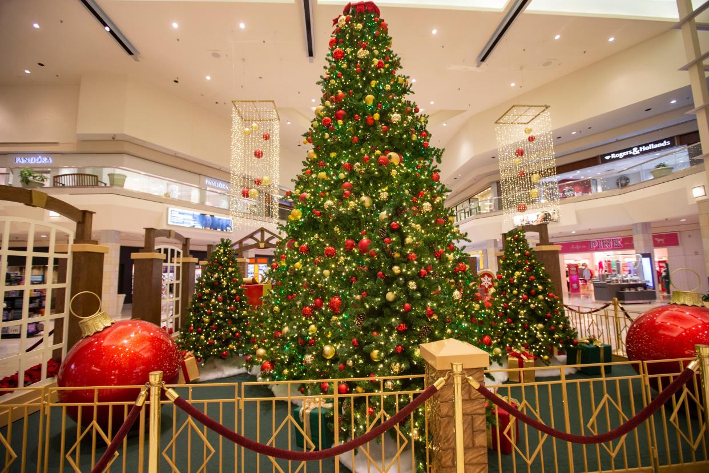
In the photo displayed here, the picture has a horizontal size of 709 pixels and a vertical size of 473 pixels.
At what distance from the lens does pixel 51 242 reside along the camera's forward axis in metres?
3.66

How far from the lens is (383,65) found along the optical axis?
4176mm

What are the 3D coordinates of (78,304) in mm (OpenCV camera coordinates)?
(-3375, 834, 3861)

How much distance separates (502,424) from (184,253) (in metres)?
6.34

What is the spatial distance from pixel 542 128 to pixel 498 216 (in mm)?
4300

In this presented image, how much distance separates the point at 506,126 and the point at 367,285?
14118 mm

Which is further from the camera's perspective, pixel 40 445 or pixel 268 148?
pixel 268 148

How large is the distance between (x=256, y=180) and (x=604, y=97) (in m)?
13.2

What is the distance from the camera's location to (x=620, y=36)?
34.5ft

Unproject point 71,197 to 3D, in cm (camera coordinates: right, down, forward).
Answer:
(-937, -127, 1044)

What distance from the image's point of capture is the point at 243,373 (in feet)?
17.3

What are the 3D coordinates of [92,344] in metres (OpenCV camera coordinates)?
(-2.49, 1.02, 2.99)

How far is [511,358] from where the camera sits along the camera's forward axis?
471 cm

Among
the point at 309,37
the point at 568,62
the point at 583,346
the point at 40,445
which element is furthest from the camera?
the point at 568,62

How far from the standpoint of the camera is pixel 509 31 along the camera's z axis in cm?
970

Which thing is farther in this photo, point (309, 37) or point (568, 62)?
point (568, 62)

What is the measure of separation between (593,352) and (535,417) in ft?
6.61

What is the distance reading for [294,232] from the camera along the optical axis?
420 centimetres

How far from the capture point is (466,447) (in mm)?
2094

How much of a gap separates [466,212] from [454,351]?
1687 cm

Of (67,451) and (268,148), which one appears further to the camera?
(268,148)

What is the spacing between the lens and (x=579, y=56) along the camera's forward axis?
11.5 metres

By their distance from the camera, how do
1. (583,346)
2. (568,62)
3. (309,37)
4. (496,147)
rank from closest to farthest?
(583,346) → (309,37) → (568,62) → (496,147)
